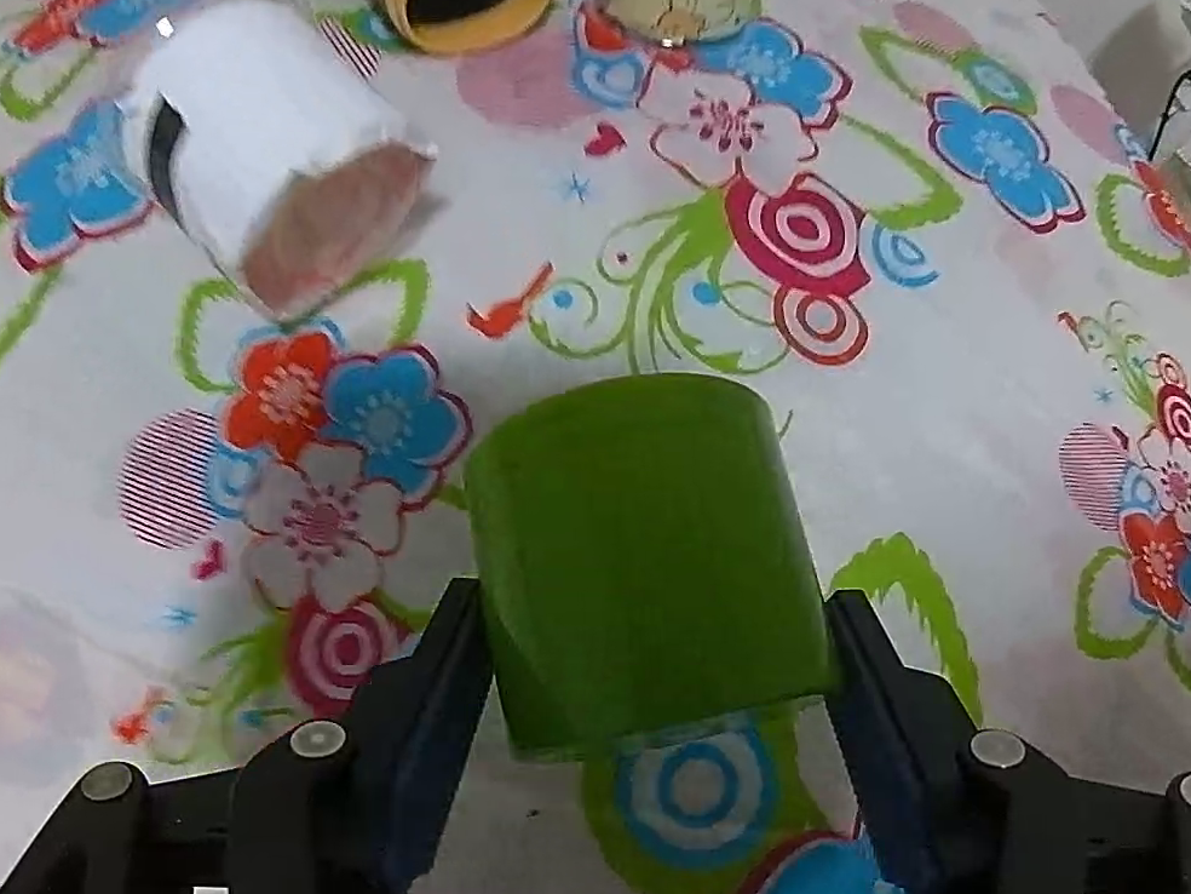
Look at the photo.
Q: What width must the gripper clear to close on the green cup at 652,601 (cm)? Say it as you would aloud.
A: five centimetres
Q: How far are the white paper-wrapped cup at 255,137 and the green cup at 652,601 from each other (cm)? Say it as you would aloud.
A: thirteen centimetres
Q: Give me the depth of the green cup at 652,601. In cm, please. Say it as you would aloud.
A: nine centimetres
